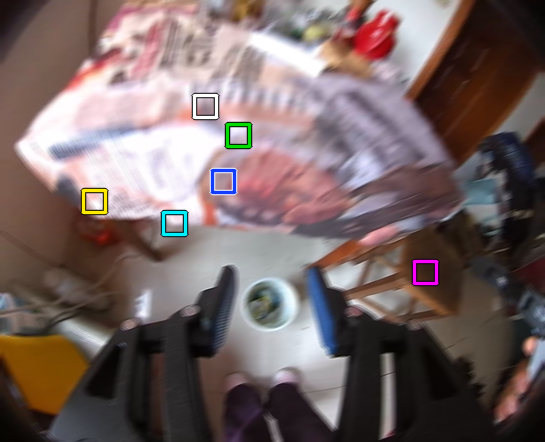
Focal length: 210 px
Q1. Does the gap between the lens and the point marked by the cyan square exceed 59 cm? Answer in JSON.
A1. {"estimate": false}

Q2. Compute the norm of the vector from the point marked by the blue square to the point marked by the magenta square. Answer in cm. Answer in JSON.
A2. {"estimate_cm": 61.1}

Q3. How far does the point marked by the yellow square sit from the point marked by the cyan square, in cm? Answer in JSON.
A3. {"estimate_cm": 15.9}

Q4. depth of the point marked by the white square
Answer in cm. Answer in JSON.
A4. {"estimate_cm": 19.4}

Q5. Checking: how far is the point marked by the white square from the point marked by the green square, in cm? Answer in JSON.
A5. {"estimate_cm": 6.0}

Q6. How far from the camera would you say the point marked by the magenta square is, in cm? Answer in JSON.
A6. {"estimate_cm": 49.1}

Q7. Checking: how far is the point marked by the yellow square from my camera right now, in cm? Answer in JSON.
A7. {"estimate_cm": 26.2}

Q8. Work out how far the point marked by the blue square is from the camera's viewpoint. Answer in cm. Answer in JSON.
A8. {"estimate_cm": 23.0}

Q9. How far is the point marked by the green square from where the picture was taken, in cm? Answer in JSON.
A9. {"estimate_cm": 18.4}

